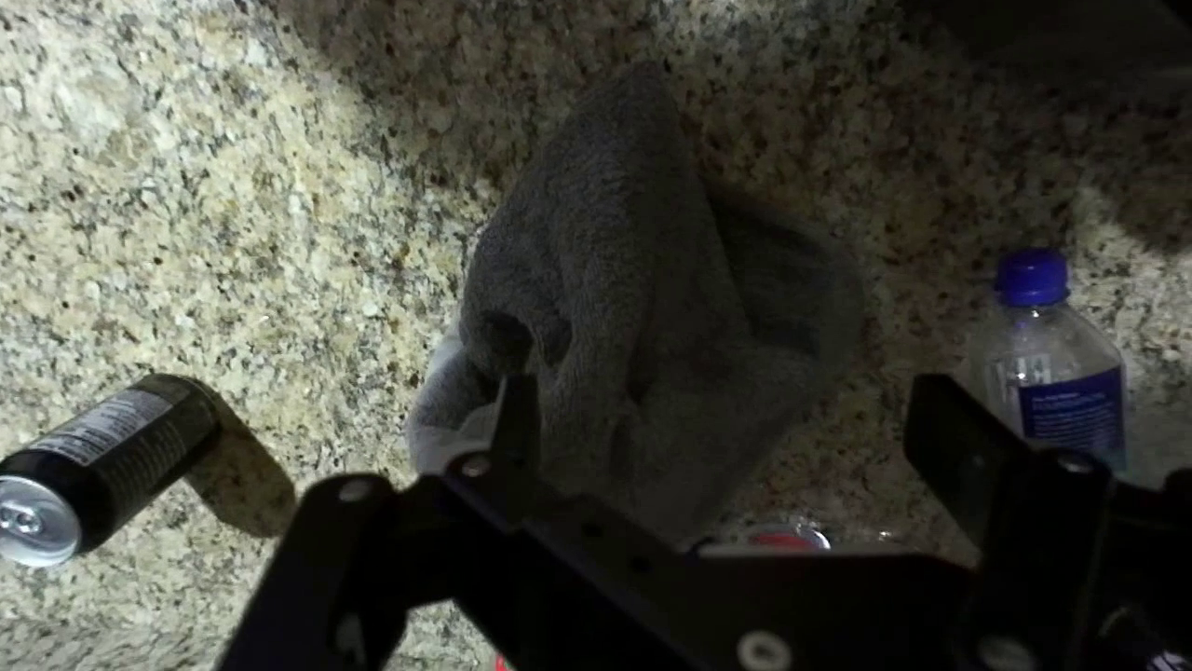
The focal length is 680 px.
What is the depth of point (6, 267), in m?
0.430
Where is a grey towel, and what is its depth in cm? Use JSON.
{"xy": [633, 280], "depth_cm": 29.5}
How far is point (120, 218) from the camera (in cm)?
41.4
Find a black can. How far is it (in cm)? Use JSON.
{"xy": [102, 465], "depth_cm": 36.1}
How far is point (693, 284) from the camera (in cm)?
34.5
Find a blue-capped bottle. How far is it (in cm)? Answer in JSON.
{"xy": [1063, 373], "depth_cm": 34.1}
